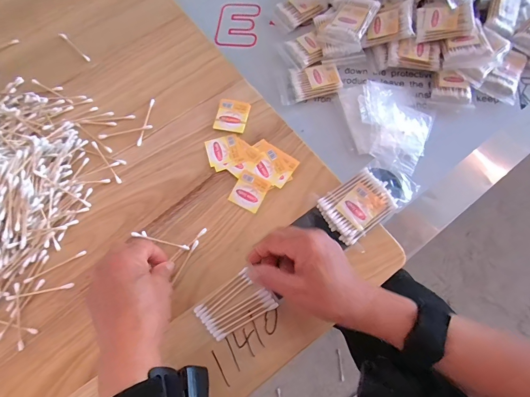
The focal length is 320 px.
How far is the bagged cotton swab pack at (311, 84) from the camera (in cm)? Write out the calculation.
Opposite edges: (280, 91), (340, 76)
Real span ≈ 9.5 cm
Span in the image = √((340 − 280)² + (91 − 76)²) = 62 px
Depth = focal length × real span ÷ span in the image = 320 × 9.5 ÷ 62 = 49.0 cm
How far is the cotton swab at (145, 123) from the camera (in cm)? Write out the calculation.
Opposite edges: (154, 98), (138, 146)
Real span ≈ 6.7 cm
Span in the image = √((154 − 138)² + (146 − 98)²) = 51 px
Depth = focal length × real span ÷ span in the image = 320 × 6.7 ÷ 51 = 42.0 cm
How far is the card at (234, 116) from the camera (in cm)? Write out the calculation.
Opposite edges: (236, 100), (227, 131)
Real span ≈ 4.3 cm
Span in the image = √((236 − 227)² + (131 − 100)²) = 32 px
Depth = focal length × real span ÷ span in the image = 320 × 4.3 ÷ 32 = 43.0 cm
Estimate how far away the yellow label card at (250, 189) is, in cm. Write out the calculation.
Opposite edges: (257, 176), (240, 207)
Real span ≈ 4.3 cm
Span in the image = √((257 − 240)² + (207 − 176)²) = 35 px
Depth = focal length × real span ÷ span in the image = 320 × 4.3 ÷ 35 = 39.3 cm
